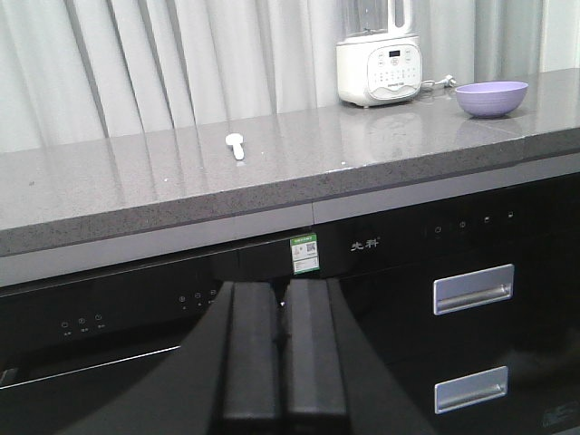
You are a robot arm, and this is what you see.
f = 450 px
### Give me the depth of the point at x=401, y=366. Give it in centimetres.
87 cm or so.

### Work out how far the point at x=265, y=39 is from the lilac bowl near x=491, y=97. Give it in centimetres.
Estimated: 64 cm.

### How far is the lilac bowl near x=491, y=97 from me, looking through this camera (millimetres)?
Estimated at 858 mm.

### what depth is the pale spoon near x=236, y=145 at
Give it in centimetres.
Depth: 87 cm.

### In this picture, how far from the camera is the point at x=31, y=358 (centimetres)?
Its depth is about 69 cm.

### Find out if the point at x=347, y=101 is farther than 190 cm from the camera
no

